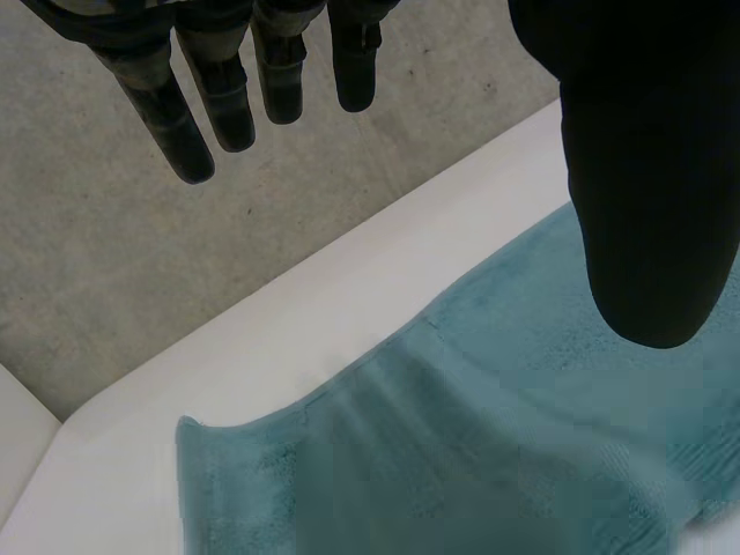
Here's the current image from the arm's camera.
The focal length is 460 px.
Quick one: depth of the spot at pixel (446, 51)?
Maybe 67.9 centimeters.

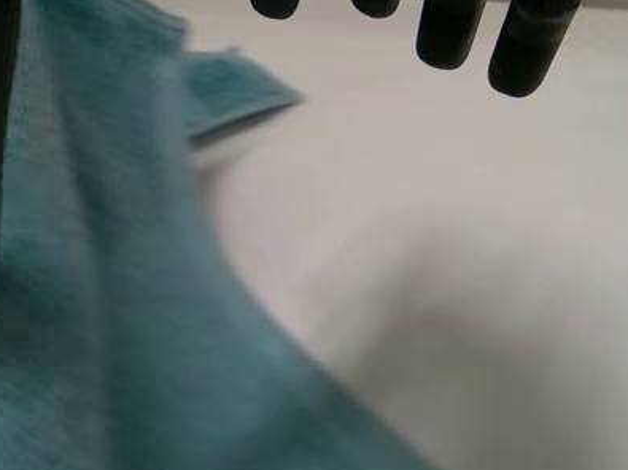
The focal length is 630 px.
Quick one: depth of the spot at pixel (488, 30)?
Maybe 60.9 centimeters.

